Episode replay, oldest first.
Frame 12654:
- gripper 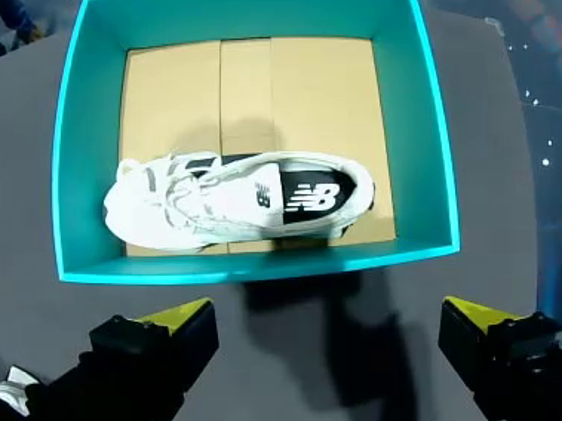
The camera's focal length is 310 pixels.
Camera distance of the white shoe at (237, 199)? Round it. 28 cm
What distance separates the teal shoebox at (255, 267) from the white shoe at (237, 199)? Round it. 6 cm
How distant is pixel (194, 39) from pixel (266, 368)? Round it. 44 cm
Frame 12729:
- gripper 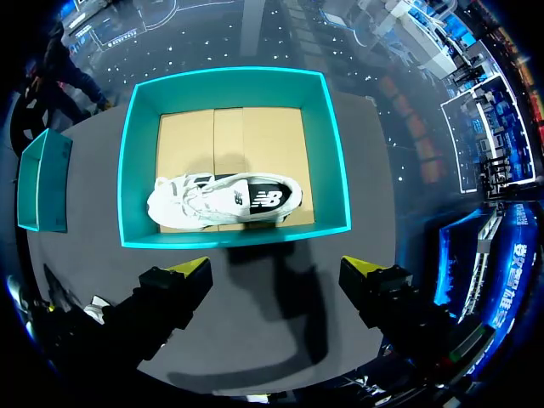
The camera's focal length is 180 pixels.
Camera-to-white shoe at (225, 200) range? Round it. 27 cm
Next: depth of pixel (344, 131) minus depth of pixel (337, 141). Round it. 17 cm
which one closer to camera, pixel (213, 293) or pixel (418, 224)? Pixel (213, 293)
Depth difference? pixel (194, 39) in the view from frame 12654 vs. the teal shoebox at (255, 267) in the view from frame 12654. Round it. 11 cm
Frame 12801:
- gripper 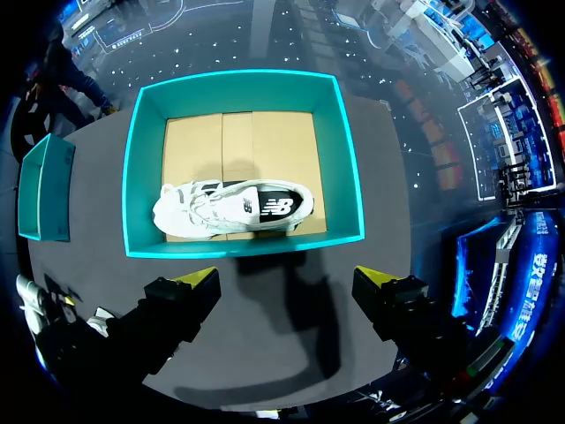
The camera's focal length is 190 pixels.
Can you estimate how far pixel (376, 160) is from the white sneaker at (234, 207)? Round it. 38 cm
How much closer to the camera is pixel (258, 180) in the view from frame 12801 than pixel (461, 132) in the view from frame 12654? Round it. 11 cm
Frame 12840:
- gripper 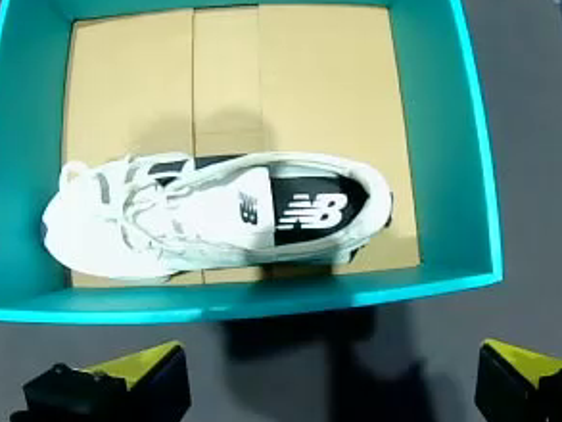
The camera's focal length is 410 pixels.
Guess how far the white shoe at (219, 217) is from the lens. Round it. 28 cm
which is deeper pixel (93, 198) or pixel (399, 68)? Pixel (399, 68)
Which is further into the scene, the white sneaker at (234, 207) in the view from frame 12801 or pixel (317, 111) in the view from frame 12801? Pixel (317, 111) in the view from frame 12801
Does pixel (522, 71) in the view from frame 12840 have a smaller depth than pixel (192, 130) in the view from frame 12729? No
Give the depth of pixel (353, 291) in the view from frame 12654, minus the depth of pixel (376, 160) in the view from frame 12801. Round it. -7 cm
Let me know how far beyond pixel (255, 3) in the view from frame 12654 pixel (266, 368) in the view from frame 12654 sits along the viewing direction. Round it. 7 cm
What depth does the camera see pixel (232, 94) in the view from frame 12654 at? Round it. 38 cm
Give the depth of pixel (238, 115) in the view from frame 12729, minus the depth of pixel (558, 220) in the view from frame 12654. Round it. -70 cm
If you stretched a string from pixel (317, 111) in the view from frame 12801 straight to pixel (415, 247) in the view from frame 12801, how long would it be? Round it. 141 cm
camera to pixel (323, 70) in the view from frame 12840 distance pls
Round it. 39 cm
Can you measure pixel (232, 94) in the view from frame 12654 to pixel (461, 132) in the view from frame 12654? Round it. 33 cm
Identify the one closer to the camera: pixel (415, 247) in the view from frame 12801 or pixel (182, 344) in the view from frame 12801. Pixel (182, 344) in the view from frame 12801
